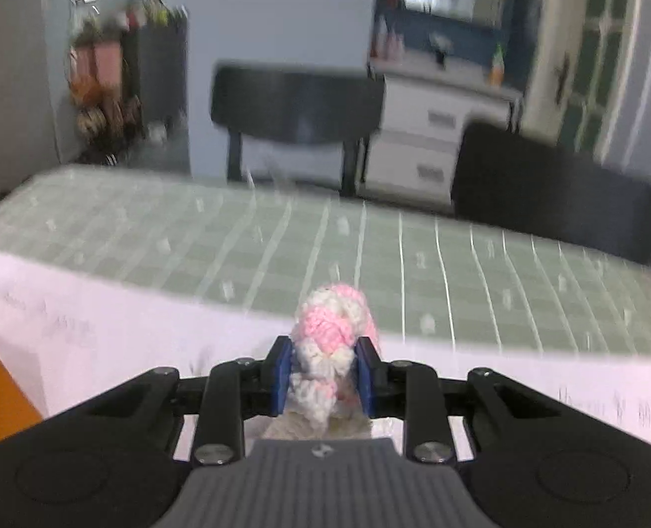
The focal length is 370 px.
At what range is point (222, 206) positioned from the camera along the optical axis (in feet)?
1.52

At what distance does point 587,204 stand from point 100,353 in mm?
657

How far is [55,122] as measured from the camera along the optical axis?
1.91 meters

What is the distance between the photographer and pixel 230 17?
1426mm

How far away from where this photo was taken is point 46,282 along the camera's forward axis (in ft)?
1.03

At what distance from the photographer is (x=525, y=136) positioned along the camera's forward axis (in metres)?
0.50

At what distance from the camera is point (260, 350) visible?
0.29 metres

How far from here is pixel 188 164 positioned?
233.0cm

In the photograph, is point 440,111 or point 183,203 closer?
point 183,203

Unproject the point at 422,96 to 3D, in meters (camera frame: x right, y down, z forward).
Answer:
(0.462, -0.795, 1.606)

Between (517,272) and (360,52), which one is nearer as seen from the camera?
(517,272)

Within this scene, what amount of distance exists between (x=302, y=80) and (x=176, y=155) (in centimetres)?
203.9

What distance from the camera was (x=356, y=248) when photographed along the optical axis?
412 mm

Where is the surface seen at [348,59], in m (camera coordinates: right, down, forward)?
(0.100, -0.905, 1.478)

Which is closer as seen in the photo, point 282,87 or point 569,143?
point 282,87

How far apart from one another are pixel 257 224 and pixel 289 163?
4.679 ft

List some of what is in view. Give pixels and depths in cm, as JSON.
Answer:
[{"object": "pink-and-white knitted toy", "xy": [330, 345], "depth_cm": 12.5}]

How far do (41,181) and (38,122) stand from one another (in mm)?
2025
